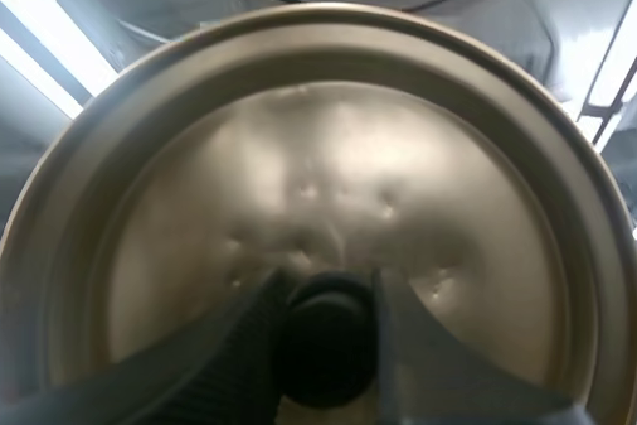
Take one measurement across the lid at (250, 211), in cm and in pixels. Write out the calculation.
Physical size: about 17.5 cm
Endpoints: (25, 192), (633, 244)
Apparent size = sqrt((633 - 25)^2 + (244 - 192)^2) = 610 px
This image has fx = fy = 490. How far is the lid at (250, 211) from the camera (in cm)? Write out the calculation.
Distance = focal length * physical size / apparent size = 490 * 17.5 / 610 = 14.1 cm
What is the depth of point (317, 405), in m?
0.118
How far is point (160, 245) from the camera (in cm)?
14.6
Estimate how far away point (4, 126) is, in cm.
223.7
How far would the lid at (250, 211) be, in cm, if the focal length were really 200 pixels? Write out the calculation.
Distance = focal length * physical size / apparent size = 200 * 17.5 / 610 = 5.7 cm
